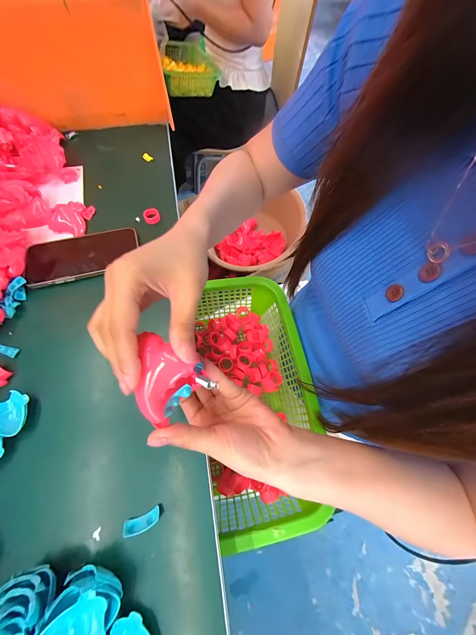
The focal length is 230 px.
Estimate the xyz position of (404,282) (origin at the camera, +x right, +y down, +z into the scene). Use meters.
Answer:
(0.119, -0.025, 0.166)

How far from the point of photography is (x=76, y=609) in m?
0.175

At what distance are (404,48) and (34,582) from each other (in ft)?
1.363

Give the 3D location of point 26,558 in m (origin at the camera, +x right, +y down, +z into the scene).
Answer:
(-0.195, 0.222, 0.214)

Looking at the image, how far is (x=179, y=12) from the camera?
665 millimetres

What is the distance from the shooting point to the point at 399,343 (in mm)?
168

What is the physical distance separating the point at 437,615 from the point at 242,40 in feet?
6.343

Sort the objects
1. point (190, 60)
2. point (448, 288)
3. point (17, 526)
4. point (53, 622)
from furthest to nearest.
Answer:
point (190, 60) → point (17, 526) → point (53, 622) → point (448, 288)

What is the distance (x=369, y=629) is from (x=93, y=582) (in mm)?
1034

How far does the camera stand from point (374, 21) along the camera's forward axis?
0.164m

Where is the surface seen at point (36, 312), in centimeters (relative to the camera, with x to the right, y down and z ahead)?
(-28.0, -0.7, 32.2)

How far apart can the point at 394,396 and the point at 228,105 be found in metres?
1.139

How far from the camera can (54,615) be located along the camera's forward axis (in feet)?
0.552

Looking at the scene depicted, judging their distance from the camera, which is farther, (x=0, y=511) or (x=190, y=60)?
(x=190, y=60)

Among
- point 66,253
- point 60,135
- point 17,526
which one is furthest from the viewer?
point 60,135

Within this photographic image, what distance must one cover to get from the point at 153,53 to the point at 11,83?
0.989ft

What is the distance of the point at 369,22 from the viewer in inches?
6.51

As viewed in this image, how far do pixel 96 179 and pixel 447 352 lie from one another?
0.699m

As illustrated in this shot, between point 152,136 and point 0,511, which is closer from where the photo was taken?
point 0,511

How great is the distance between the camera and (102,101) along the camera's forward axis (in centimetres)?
60.7

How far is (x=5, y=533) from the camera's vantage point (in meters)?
0.223

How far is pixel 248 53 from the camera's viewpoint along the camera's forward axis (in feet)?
2.614

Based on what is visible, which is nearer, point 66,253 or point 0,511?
point 0,511
